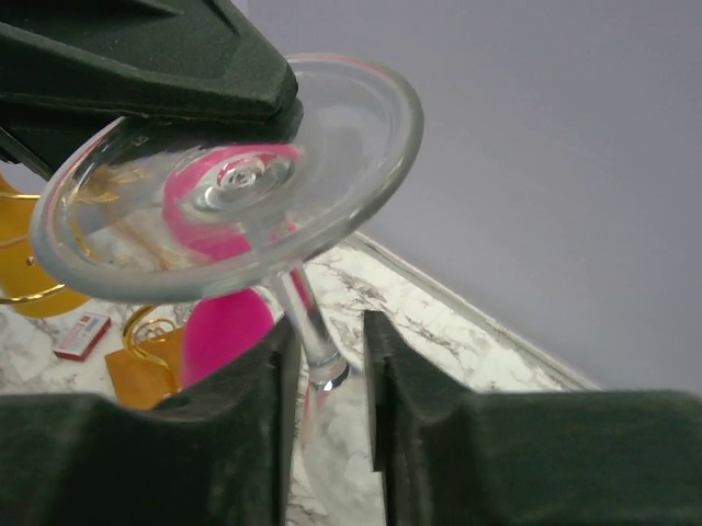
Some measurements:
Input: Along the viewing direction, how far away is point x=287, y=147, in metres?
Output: 0.089 m
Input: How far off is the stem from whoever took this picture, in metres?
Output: 0.127 m
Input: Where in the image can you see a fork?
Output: not found
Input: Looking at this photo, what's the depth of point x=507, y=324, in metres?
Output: 0.704 m
